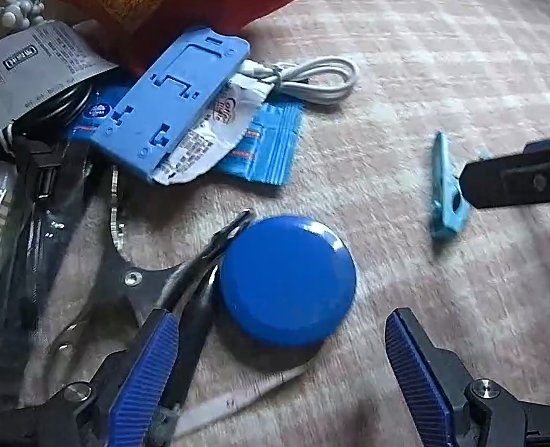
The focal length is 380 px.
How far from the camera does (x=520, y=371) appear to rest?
131mm

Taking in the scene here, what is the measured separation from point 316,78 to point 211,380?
148mm

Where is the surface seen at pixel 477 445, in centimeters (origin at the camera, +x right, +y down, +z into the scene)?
(4.0, 4.5, 5.8)

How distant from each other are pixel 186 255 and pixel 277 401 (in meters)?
0.065

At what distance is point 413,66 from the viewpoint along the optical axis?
0.195 m

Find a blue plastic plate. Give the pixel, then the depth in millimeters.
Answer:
(173, 96), 145 millimeters

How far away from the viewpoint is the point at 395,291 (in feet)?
0.471

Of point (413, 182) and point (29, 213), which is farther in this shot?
point (413, 182)

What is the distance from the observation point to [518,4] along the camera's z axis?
9.84 inches

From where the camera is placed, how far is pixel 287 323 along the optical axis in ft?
0.404

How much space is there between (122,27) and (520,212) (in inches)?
8.39

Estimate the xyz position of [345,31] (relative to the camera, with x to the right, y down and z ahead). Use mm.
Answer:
(42, -114, 203)

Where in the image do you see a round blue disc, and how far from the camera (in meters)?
(286, 280), 0.129 meters

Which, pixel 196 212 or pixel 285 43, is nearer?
pixel 196 212

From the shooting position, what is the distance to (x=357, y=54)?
195 millimetres

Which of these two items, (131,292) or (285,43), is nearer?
(131,292)

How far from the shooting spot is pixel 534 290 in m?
0.146

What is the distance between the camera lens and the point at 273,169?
0.154m

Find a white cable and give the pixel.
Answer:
(314, 78)

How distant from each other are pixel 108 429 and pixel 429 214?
0.146 metres
